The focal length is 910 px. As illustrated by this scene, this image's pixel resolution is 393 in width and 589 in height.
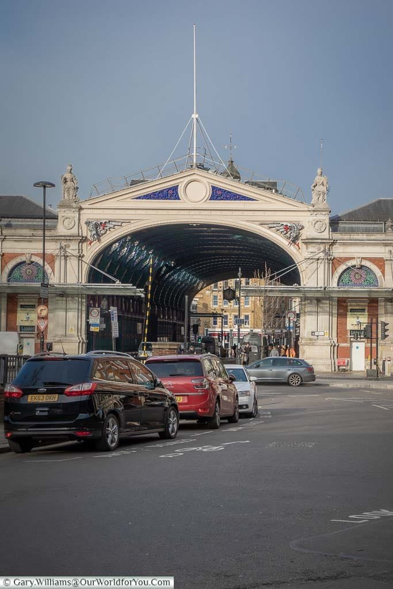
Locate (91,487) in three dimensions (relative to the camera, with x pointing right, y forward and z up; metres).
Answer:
(-1.24, 10.69, -2.28)

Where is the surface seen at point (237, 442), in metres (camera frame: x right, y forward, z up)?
(0.74, 16.48, -2.70)

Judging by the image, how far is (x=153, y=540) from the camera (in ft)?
24.5

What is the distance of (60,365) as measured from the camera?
15.3 meters

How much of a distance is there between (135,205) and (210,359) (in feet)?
131

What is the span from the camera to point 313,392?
3875cm

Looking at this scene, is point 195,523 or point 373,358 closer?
point 195,523

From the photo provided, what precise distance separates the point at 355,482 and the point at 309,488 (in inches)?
31.9

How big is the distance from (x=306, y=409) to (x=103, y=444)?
12.8 meters

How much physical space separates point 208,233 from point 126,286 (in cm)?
1017

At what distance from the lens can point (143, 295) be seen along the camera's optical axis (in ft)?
194

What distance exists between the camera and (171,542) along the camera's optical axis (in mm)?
7426

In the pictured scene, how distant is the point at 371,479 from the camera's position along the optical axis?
1141 centimetres

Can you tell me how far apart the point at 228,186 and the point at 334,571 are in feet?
178

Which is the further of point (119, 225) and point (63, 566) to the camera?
point (119, 225)

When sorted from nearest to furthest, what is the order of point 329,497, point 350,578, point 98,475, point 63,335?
1. point 350,578
2. point 329,497
3. point 98,475
4. point 63,335

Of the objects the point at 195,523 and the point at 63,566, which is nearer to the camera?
the point at 63,566

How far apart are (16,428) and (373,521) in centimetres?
804

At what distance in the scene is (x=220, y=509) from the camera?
9102 mm

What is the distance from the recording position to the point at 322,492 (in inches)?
404

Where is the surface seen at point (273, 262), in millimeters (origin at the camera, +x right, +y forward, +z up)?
(6748, 79812, 2816)

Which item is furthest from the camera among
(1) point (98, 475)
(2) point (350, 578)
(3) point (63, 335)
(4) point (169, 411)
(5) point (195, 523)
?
(3) point (63, 335)

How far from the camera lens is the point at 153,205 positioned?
60.3 meters
